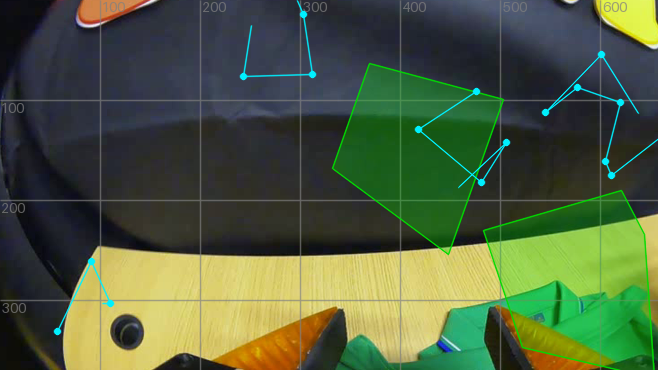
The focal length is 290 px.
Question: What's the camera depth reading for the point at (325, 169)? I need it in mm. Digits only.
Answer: 267

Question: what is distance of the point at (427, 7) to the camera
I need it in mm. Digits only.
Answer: 187

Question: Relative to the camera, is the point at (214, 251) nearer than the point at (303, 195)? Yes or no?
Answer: no

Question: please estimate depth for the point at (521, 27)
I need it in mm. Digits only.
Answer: 182

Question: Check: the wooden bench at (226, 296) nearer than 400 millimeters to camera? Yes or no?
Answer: yes

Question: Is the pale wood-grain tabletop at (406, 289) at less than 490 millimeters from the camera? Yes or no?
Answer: yes

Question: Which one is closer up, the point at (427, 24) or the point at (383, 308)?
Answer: point at (427, 24)

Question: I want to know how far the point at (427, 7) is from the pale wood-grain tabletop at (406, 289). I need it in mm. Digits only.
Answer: 295

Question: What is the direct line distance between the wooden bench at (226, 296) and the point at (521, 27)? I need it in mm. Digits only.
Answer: 409

